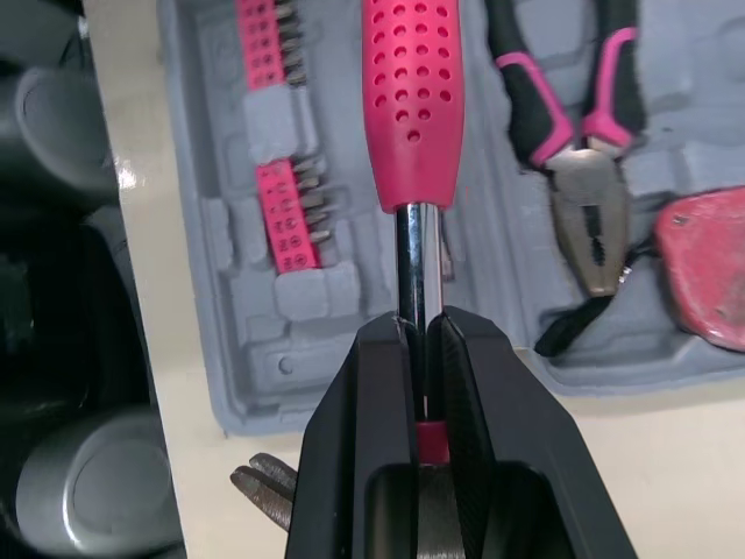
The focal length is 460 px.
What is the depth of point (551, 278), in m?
0.17
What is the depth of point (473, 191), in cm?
17.7
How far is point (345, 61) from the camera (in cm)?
19.4
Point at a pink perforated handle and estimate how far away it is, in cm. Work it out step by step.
Position in the image: (412, 63)
Edge pixels: (363, 106), (462, 106)
Apparent size = 462 - 363 = 99 px
Physical size ≈ 2.2 cm
Distance from the camera = focal length · physical size / apparent size = 460 · 2.2 / 99 = 10.2 cm
